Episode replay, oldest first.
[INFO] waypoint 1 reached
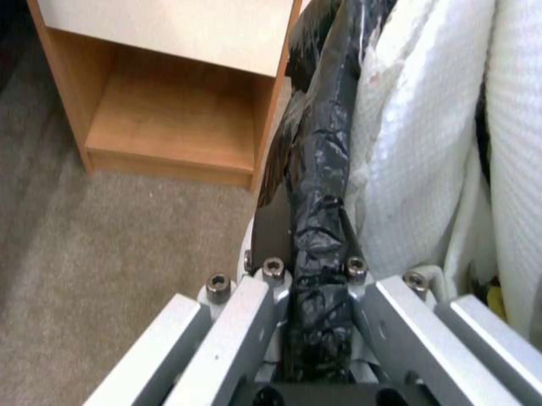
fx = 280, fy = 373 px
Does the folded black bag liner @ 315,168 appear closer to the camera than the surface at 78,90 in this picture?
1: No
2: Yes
2
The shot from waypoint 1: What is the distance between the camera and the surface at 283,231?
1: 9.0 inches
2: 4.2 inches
2
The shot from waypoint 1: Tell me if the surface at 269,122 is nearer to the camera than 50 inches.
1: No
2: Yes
2
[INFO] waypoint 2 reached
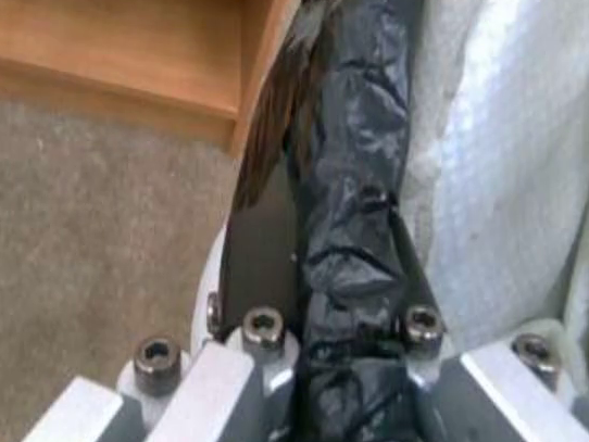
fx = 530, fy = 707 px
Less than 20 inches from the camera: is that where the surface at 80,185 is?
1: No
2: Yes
1
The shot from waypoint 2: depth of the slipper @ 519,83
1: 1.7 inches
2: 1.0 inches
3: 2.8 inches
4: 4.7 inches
4
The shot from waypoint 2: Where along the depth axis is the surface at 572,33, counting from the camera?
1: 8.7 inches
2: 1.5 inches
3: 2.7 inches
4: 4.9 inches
4
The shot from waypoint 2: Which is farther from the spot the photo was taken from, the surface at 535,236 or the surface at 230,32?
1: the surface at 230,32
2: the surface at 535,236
1
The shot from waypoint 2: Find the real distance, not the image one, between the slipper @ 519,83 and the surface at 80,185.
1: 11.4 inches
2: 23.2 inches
2
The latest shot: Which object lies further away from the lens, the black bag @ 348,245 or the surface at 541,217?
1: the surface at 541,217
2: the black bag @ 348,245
1
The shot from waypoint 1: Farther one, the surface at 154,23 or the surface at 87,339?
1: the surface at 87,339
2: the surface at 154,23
1
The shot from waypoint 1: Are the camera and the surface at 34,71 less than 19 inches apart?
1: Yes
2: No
2
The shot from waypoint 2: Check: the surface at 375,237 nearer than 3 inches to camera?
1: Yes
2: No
2
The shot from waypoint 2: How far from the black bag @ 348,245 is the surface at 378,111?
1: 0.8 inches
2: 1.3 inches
1
